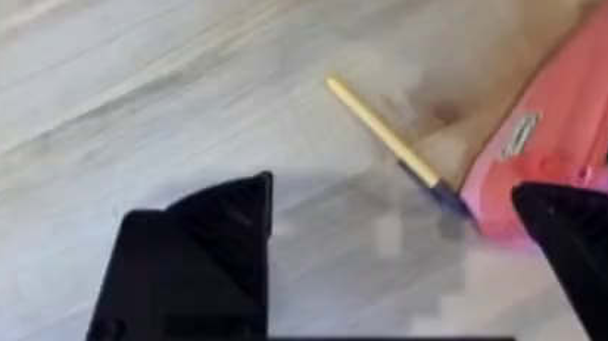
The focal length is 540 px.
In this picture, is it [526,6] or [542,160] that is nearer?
[542,160]

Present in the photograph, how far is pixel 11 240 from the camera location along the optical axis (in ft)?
1.33

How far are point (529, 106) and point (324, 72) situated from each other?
14.8 cm

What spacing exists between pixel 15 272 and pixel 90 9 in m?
0.22

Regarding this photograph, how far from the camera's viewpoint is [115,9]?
0.43 meters

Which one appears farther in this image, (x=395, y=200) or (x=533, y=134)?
(x=395, y=200)

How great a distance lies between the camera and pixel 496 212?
37.6cm

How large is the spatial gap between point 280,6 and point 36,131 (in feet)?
0.72

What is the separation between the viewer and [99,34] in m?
0.43

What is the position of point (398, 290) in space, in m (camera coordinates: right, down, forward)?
(0.068, 0.088, 0.400)

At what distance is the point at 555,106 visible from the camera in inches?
13.42

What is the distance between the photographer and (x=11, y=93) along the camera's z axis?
0.42m

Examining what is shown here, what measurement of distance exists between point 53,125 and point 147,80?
8.4 centimetres

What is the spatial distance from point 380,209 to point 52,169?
0.26m

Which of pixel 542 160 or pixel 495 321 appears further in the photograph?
pixel 495 321

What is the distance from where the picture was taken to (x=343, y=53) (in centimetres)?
42.1

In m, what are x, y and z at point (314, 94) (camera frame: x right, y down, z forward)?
(0.008, -0.059, 0.418)

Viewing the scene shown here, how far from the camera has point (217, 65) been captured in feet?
1.38

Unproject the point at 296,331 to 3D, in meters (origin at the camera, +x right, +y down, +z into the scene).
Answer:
(-0.006, 0.118, 0.397)

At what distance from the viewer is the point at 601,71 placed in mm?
324
